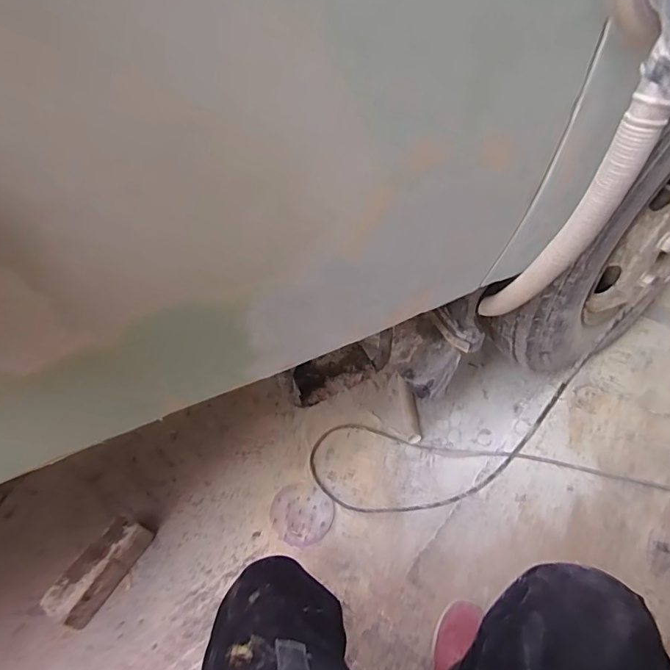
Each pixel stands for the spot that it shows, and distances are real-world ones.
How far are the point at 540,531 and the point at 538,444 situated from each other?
18.8 centimetres

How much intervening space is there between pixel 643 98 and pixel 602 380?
871 millimetres

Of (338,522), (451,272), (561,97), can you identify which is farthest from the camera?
(338,522)

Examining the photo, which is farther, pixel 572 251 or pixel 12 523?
pixel 12 523

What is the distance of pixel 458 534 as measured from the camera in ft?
3.05

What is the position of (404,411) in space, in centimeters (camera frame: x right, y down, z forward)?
(16.9, 18.7, 111.2)

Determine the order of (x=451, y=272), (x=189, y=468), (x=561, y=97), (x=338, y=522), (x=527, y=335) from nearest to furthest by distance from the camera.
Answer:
(x=561, y=97) → (x=451, y=272) → (x=527, y=335) → (x=338, y=522) → (x=189, y=468)

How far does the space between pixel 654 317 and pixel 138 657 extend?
4.639 ft

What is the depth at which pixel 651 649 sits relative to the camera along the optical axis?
402mm

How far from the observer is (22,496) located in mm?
1190

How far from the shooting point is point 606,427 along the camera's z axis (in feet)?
3.40

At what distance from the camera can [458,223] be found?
496 mm

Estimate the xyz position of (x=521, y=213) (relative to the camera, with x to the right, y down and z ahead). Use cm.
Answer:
(21.3, -13.9, 52.4)

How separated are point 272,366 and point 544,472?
0.73 m

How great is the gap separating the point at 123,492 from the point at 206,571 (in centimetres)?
31.5

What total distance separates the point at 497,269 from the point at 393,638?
0.69m

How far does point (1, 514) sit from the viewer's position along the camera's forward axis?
117.9 cm

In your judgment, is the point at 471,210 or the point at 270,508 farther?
the point at 270,508

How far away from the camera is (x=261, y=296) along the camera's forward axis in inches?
17.24

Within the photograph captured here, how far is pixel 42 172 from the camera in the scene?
0.30m

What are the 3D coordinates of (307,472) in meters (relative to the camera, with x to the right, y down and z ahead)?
(-0.065, 0.324, 1.074)

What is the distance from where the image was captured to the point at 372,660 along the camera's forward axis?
2.669 feet

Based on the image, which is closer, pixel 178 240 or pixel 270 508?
pixel 178 240
